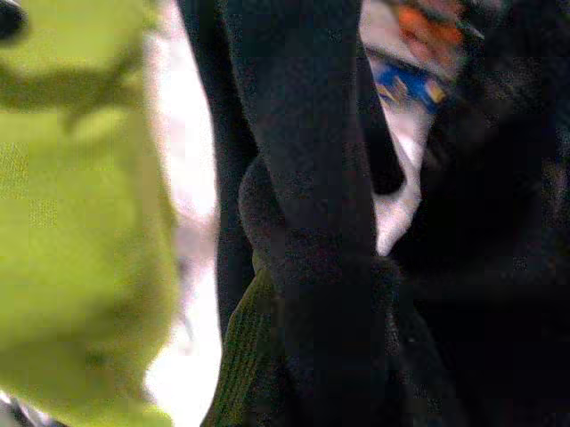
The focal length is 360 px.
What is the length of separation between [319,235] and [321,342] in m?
0.016

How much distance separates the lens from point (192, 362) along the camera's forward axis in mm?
733

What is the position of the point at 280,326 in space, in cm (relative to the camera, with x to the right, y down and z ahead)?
(-0.1, 1.9, 5.9)

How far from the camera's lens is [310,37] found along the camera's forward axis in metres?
0.056

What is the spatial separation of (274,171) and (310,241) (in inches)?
0.51

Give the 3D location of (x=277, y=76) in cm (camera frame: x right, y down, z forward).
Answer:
(-0.1, -2.2, 5.8)

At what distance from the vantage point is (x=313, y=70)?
0.185ft

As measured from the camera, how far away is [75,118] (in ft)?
0.851

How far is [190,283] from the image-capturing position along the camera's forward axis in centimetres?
80.9

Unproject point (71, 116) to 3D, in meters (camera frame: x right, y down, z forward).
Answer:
(-0.154, -0.067, 0.258)

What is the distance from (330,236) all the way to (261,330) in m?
0.023

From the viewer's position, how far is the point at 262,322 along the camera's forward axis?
2.57 inches

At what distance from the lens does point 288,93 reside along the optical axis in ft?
0.189

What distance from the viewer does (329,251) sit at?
56 mm

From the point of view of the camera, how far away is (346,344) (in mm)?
54
